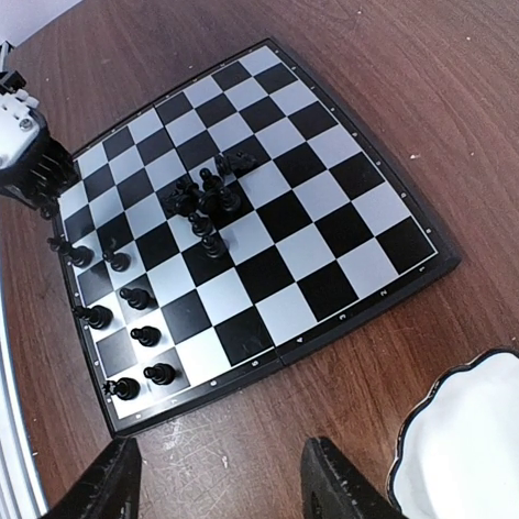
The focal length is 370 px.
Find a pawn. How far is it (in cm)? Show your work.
Position in the image: (148, 335)
Edges: (131, 337), (161, 337)
Size in the image = 161 - 131 = 30 px
Real size ≈ 2.2 cm
Depth = focal length × real size / size in the image = 370 × 2.2 / 30 = 27.1 cm
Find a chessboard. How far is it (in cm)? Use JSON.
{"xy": [310, 239], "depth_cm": 25.4}
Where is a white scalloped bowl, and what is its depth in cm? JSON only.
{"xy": [478, 445], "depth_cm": 17.4}
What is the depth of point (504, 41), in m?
0.263
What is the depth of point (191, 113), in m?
0.326
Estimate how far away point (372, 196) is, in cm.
24.8
